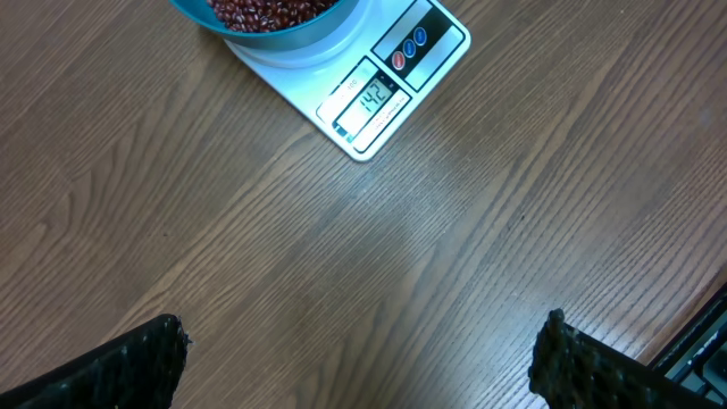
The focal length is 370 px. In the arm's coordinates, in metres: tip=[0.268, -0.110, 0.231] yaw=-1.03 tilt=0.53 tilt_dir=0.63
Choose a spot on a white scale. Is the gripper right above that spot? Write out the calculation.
White scale: pixel (357, 80)
Going straight down, the gripper lands at: (377, 261)
Offset right in the image ≈ -0.018 m
Offset up in the image ≈ 0.158 m
Image right, in the arm's axes = (cos(yaw), sin(yaw)) = (cos(-1.03), sin(-1.03)) = (0.515, -0.857)
Image up, in the arm's axes = (-sin(yaw), cos(yaw)) = (0.857, 0.515)
Move = offset right × image right + offset up × image up = -0.018 × (0.515, -0.857) + 0.158 × (0.857, 0.515) = (0.126, 0.097) m
New position = tip + move = (0.268, -0.110) + (0.126, 0.097) = (0.394, -0.013) m
Length of the move = √(0.126² + 0.097²) = 0.159 m
Lined up (within 0.02 m)? 0.159 ≥ 0.02, so no
